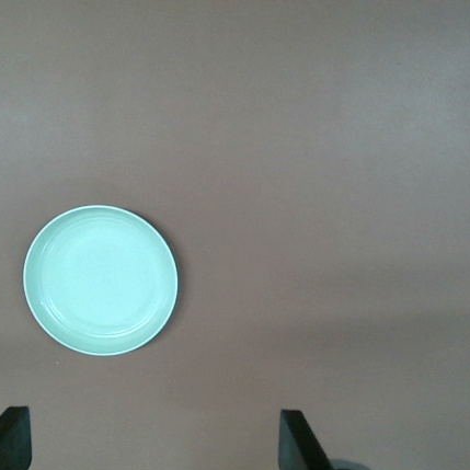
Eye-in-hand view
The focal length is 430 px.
Determine the physical width of the green plate.
19.9 centimetres.

How far back from the lens is the green plate?
56.5 centimetres.

